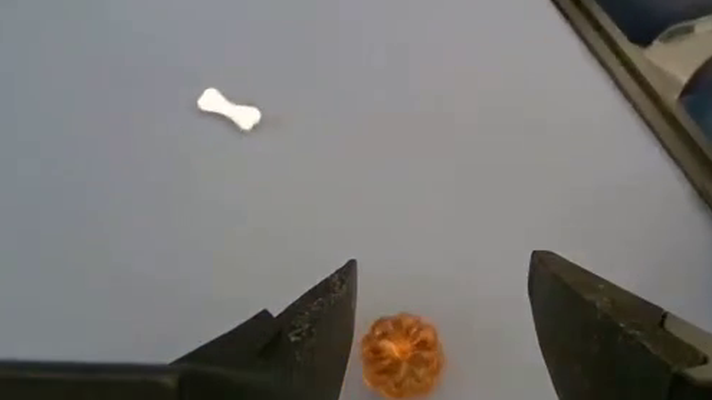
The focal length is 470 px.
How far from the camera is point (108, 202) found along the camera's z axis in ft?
0.528

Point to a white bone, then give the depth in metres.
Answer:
(229, 110), 0.183 metres

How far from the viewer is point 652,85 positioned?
0.628 feet

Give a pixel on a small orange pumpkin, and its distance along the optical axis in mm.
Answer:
(400,357), 123 mm

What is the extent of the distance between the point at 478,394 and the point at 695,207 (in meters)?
0.108

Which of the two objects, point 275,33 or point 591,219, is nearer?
point 591,219

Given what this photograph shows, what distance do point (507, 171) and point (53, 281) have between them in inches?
5.97

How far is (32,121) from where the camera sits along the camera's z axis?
18.1 cm

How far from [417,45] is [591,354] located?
0.162m

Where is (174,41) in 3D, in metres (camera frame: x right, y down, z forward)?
(-0.078, -0.069, 0.206)

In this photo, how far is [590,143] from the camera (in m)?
0.175

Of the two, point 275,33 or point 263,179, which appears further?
point 275,33

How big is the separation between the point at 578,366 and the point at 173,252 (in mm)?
121

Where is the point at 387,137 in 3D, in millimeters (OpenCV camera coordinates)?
(12, -24, 176)

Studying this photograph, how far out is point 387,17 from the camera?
8.51 inches

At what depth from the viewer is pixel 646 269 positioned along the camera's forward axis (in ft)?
0.478

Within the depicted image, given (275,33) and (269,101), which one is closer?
(269,101)

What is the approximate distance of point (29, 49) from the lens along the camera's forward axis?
20.3cm

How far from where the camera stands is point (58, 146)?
17.4 cm
